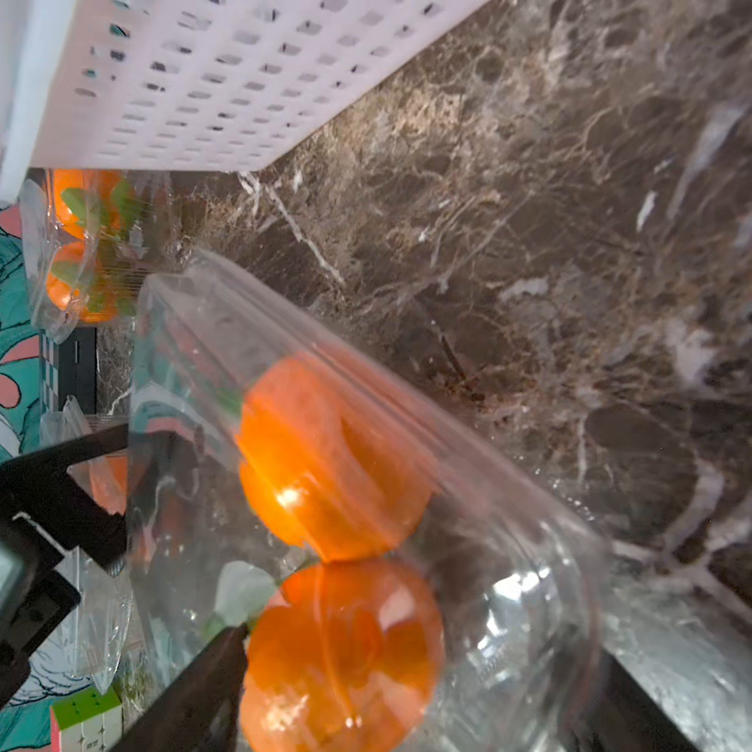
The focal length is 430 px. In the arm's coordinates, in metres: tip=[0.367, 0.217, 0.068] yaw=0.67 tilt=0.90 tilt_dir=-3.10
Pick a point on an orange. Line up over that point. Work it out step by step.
Orange: pixel (340, 671)
Going straight down, the gripper lands at: (527, 577)
Gap right in the image ≈ -0.007 m
Gap up in the image ≈ -0.004 m
Image right, in the arm's axes = (cos(yaw), sin(yaw)) = (cos(0.67), sin(0.67)) = (0.784, 0.621)
Image up, in the arm's axes = (-sin(yaw), cos(yaw)) = (-0.621, 0.784)
Move = gap right × image right + gap up × image up = -0.007 × (0.784, 0.621) + (-0.004) × (-0.621, 0.784) = (-0.003, -0.007) m
Target = tip + move = (0.367, 0.217) + (-0.003, -0.007) = (0.364, 0.210) m
Distance to move = √((-0.003)² + (-0.007)²) = 0.008 m
Already lined up (within 0.02 m)? 0.008 < 0.02, so yes
